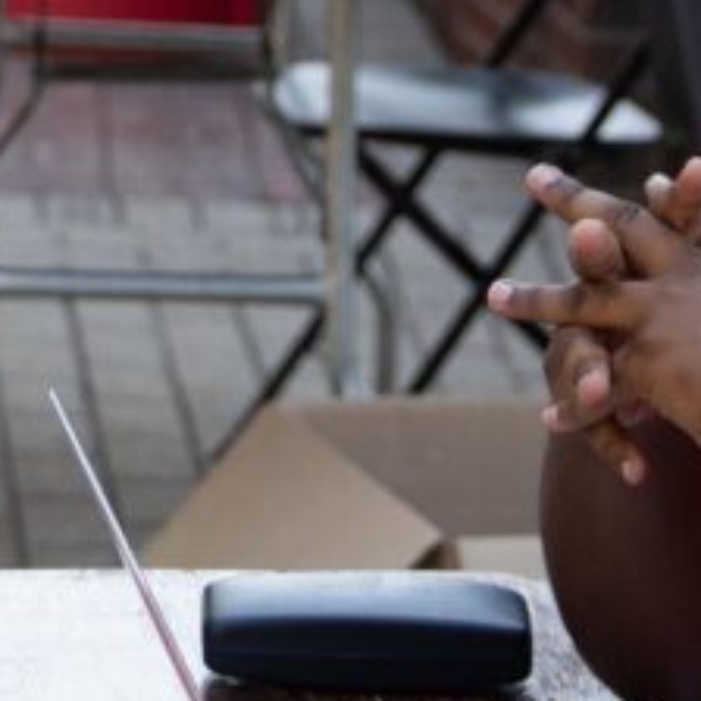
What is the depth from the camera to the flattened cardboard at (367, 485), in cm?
341.8
